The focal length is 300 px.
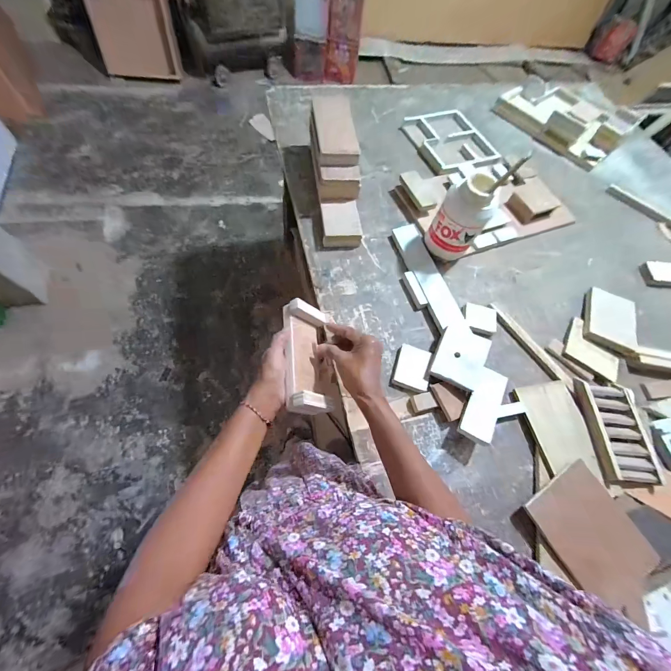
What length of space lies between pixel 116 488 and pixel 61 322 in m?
0.84

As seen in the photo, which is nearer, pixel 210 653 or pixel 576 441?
pixel 210 653

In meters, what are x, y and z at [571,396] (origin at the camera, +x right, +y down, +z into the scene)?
(0.440, 0.114, 0.557)

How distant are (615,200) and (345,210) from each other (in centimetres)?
82.3

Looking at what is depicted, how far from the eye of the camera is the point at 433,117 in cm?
89.7

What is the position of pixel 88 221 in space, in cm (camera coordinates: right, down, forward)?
(-142.0, -65.5, 172.2)

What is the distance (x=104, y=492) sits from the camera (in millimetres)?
1204

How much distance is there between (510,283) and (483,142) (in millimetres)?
476

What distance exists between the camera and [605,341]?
0.60m

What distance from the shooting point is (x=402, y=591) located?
0.21 m

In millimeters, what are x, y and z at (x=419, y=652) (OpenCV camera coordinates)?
(49, 184, 173)

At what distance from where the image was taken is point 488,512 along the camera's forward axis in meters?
0.48

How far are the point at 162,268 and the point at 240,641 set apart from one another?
5.756 feet

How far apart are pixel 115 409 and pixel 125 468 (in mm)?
257

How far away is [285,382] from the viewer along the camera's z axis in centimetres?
40.5

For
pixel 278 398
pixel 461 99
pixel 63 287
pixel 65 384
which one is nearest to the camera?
pixel 278 398

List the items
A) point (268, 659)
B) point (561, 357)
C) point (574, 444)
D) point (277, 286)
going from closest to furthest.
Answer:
point (268, 659) < point (574, 444) < point (561, 357) < point (277, 286)

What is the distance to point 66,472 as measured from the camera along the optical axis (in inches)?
47.49

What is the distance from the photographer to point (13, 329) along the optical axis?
1.43m

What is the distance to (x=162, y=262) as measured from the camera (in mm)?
1624

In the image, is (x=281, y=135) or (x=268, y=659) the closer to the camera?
(x=268, y=659)

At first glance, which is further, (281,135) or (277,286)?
(277,286)

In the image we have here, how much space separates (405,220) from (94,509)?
5.103 ft
